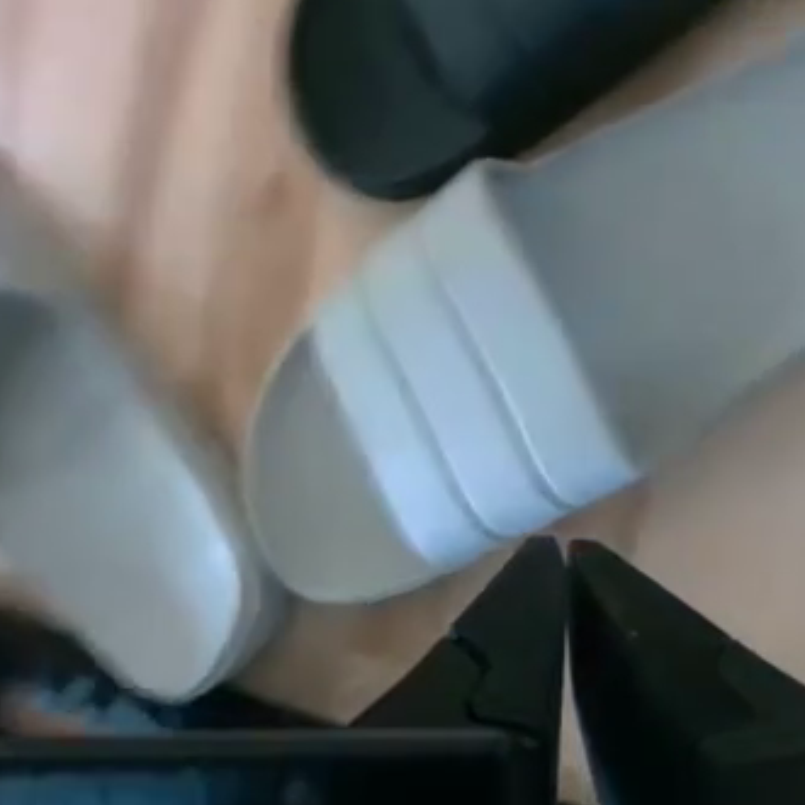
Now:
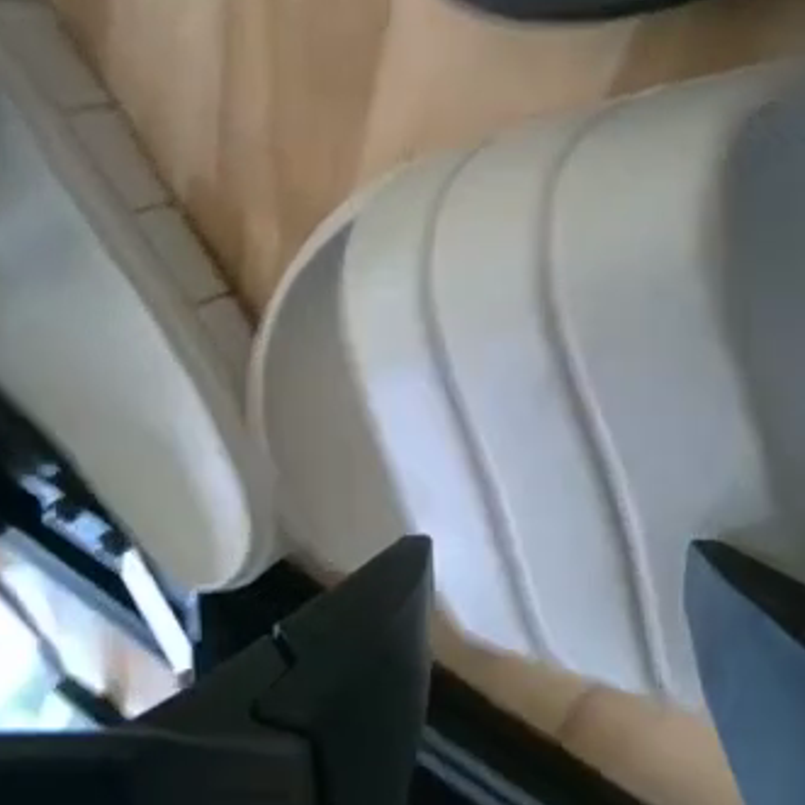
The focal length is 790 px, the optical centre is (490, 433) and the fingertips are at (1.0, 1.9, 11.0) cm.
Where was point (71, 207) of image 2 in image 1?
[119, 374]
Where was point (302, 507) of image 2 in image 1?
[295, 544]
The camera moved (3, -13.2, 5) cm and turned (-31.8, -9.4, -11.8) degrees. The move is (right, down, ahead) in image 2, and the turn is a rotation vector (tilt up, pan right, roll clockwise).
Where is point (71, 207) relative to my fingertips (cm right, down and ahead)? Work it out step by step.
Match in image 1: (119, 374)
Lens distortion: small
With the camera's turn undone = (119, 374) rotated by (31.8, 9.4, 11.8) degrees = (272, -202)
Parallax in y = -202 - 207 = -409 px
Pixels from centre = -202 - 433 = -635 px
Depth = (focal length × move down - pixels from centre × move ahead) / parallax = (790 × (-13.2) - (-635) × 5) / (-409) = (-10428 - (-3175)) / (-409) = -7253 / (-409) = 17.7 cm
Right of the camera = (x - centre x) × depth / focal length = (71 - 490) × 17.7 / 790 = -9.4 cm
Down from the camera = (y - centre y) × depth / focal length = (207 - 433) × 17.7 / 790 = -5.1 cm
Offset = (right, down, depth) - fingertips = (-9.4, -5.1, 17.7) - (1.0, 1.9, 11.0) = (-10.4, -7.0, 6.7) cm
Between the fingers? no
